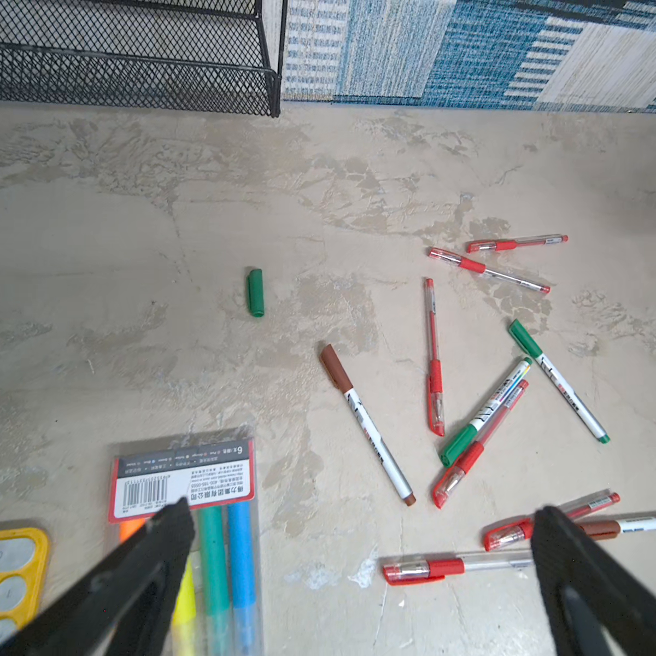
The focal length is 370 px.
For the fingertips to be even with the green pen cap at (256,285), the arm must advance 24.6 cm.
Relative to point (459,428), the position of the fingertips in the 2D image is lower.
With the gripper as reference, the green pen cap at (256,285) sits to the left.
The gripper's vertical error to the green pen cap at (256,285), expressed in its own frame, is 3.6 cm down.
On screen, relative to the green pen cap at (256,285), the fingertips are lower.
